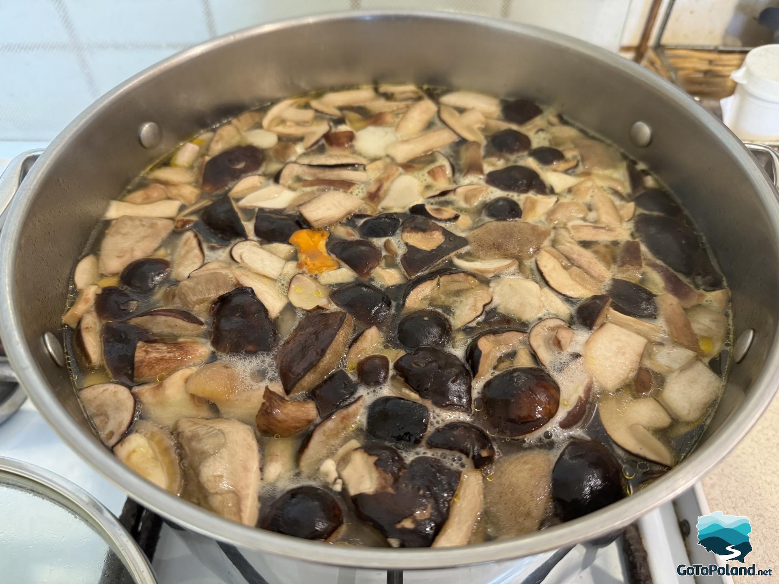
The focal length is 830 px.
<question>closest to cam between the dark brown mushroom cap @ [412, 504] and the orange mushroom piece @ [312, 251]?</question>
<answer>The dark brown mushroom cap is nearer.</answer>
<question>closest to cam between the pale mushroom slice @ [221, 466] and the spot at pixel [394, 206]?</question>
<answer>The pale mushroom slice @ [221, 466] is nearer.</answer>
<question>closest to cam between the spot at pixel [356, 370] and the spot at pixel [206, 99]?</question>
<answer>The spot at pixel [356, 370] is nearer.</answer>
